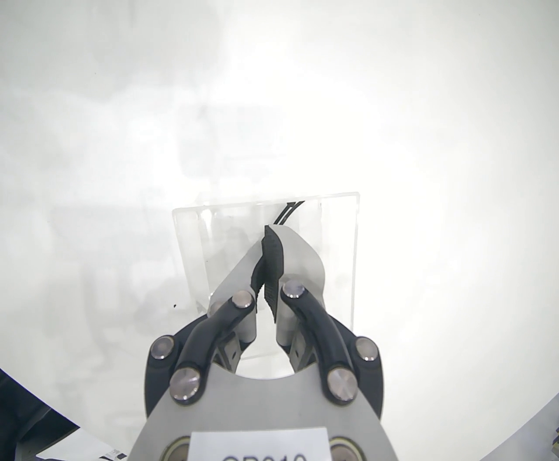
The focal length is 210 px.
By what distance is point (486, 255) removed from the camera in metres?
0.186

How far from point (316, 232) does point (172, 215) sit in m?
0.103

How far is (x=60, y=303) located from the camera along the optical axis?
0.478ft

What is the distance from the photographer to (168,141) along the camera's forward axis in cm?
12.9

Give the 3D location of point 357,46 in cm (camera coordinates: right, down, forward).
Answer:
(6.1, -12.5, 12.8)

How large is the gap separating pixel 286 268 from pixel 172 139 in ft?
0.352

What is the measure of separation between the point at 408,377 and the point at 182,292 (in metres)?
0.249

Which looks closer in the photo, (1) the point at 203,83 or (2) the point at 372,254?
(1) the point at 203,83

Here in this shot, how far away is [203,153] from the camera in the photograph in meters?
0.134

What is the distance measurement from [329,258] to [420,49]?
17.0 cm

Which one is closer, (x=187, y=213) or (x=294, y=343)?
(x=294, y=343)

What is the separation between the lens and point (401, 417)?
0.756 feet

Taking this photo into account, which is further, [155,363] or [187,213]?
[187,213]

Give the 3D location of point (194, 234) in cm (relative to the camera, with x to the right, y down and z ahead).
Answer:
(-5.2, 0.2, 14.7)

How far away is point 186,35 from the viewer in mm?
115

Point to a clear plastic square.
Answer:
[340, 244]

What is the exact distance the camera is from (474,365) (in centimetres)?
22.7

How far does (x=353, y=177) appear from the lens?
0.495 feet
